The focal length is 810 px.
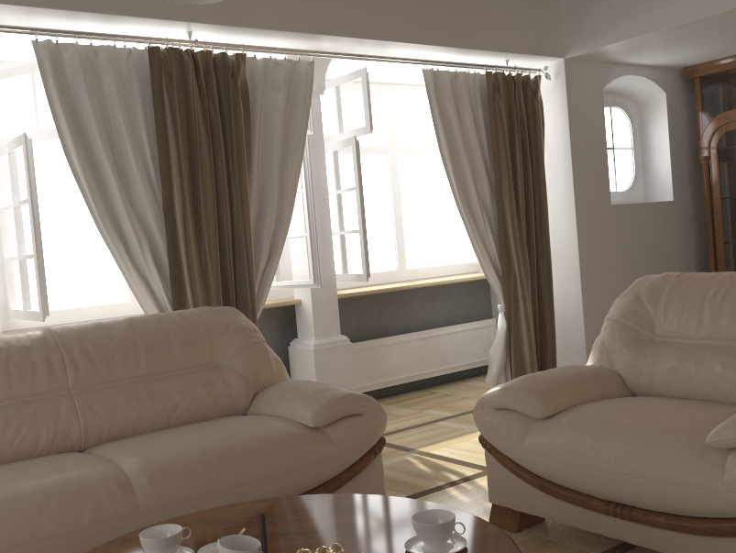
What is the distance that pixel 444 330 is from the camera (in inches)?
240

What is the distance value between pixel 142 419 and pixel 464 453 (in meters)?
1.77

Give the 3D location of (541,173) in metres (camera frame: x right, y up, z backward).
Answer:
(1.21, 0.72, -5.71)

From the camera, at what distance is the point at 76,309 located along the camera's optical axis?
15.4ft

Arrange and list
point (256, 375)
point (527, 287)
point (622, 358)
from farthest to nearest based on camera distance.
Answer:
1. point (527, 287)
2. point (256, 375)
3. point (622, 358)

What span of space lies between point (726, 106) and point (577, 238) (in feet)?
5.72

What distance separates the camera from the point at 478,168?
5.49 metres

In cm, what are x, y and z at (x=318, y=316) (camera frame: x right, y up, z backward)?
(-31, -25, -513)

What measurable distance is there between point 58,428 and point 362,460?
1.15m

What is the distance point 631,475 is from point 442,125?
3.16 meters

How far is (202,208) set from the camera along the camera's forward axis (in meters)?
4.15

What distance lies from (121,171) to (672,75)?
180 inches

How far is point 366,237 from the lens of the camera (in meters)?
5.13

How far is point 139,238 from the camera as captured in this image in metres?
4.05

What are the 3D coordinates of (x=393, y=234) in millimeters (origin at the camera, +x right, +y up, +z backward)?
(192, 317, -6122)

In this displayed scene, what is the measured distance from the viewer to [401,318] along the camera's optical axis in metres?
6.00

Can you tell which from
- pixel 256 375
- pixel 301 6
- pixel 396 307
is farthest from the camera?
pixel 396 307

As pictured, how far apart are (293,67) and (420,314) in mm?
2241

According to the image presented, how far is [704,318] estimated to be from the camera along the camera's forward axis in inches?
119

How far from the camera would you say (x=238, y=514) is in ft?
7.56

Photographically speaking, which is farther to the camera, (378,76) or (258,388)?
(378,76)

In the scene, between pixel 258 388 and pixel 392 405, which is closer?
pixel 258 388

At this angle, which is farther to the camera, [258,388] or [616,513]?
[258,388]
